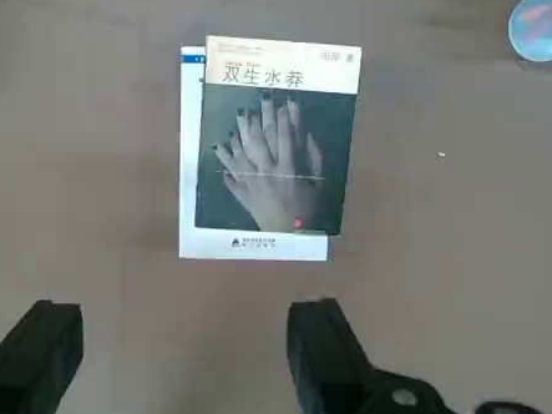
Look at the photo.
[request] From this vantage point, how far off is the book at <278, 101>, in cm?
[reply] 52.2cm
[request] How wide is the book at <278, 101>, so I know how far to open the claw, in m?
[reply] 0.166m
